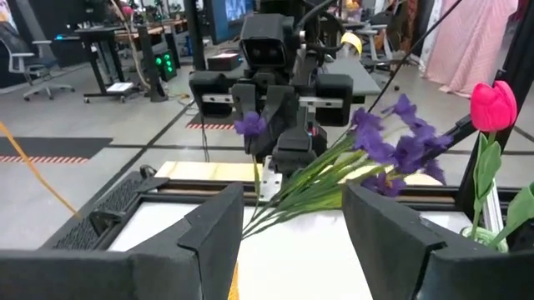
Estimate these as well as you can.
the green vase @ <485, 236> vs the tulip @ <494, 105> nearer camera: The tulip
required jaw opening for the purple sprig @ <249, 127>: 1 inch
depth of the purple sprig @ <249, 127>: 11 inches
